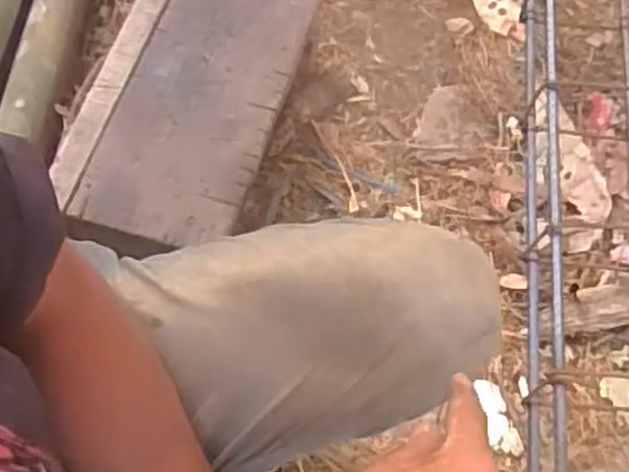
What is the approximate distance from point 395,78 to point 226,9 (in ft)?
0.742

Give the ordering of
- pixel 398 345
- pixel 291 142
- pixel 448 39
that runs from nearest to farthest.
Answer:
pixel 398 345 < pixel 291 142 < pixel 448 39

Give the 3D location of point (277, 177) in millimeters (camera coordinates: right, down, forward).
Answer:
(-41, -66, 891)

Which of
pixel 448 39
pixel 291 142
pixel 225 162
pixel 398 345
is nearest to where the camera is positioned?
pixel 398 345

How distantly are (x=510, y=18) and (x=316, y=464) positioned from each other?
61.4 centimetres

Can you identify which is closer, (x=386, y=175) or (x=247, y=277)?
(x=247, y=277)

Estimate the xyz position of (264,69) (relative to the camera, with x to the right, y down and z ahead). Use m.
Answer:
(-0.052, -0.174, 0.824)

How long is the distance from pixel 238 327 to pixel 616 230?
573 mm

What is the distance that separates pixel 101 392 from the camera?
0.427m

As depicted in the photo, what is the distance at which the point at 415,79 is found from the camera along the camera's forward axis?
0.964 m

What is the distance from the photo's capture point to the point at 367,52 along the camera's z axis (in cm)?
97.8

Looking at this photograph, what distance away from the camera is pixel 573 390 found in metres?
0.811

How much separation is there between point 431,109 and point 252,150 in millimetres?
270

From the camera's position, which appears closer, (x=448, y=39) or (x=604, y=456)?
(x=604, y=456)

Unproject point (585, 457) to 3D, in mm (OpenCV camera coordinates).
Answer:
(280, 229, 772)

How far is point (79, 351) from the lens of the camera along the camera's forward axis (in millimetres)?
416

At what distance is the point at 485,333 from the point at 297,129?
47.8 centimetres

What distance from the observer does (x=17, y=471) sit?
33.3 cm

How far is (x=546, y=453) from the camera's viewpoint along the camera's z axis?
767mm

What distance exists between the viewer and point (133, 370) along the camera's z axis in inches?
17.33

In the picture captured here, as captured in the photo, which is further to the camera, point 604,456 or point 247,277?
point 604,456

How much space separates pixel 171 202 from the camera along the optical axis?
2.468 ft

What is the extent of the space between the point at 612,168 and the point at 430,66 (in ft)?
0.832
